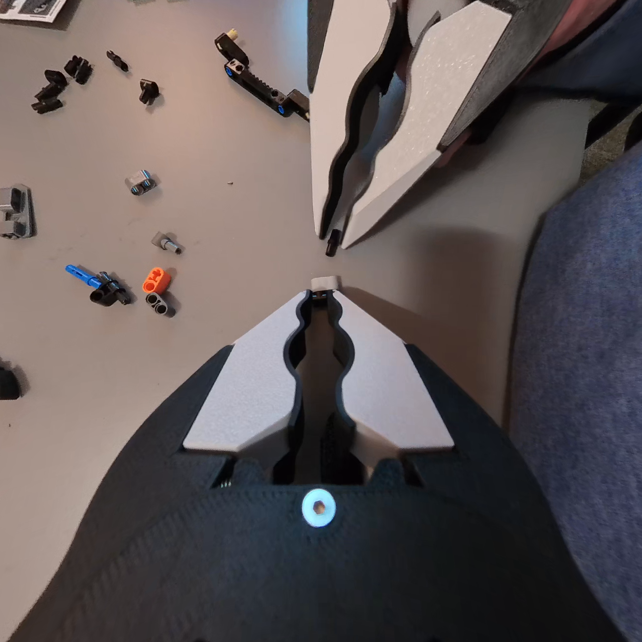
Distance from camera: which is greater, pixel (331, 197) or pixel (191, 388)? pixel (331, 197)
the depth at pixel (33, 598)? 4.9 inches
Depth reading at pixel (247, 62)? 7.3 inches
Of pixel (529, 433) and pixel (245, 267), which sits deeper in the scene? pixel (245, 267)
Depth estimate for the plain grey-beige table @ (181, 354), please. 5.8 inches
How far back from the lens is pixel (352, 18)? 4.1 inches
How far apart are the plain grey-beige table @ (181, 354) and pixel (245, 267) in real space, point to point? 2.4 inches
